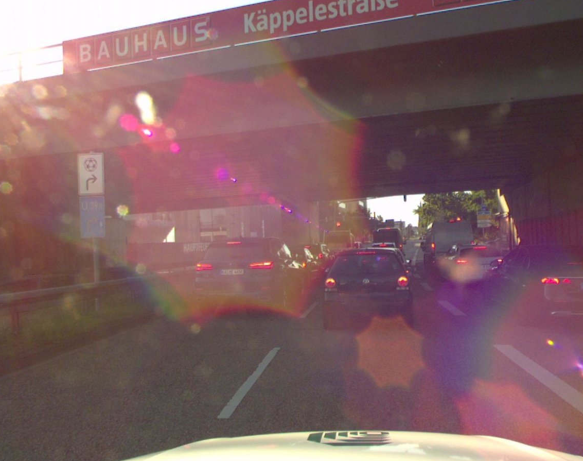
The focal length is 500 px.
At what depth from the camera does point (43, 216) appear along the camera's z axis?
40.0 m

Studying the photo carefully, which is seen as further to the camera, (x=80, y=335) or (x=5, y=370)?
(x=80, y=335)

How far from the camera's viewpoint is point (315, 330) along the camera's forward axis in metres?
8.79

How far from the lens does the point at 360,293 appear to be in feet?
27.8

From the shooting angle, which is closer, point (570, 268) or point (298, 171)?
point (570, 268)

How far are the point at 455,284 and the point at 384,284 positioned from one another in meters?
8.62

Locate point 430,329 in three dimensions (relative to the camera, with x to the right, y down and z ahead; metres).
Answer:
(2.47, 1.71, 8.43)

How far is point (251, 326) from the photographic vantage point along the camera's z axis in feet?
31.5

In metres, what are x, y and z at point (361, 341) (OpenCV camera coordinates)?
(1.12, 1.69, 7.56)

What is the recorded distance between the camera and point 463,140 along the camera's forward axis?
58.7ft

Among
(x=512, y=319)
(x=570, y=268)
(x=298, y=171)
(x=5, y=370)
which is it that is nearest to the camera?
(x=5, y=370)

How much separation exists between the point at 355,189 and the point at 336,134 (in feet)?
57.9

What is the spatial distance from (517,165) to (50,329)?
2303 cm

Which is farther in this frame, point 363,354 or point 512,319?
point 512,319

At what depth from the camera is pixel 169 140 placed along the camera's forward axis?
54.1 feet

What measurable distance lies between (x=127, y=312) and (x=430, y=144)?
12430 millimetres

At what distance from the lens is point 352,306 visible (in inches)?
331

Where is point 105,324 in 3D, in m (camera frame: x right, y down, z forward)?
(-3.30, 1.70, 9.42)

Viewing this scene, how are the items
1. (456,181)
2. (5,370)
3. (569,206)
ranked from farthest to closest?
(456,181)
(569,206)
(5,370)

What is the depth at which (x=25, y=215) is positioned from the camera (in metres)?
38.3

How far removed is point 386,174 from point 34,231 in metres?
27.1

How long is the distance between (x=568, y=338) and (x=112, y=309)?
351 inches

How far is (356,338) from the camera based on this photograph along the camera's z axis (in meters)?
7.81
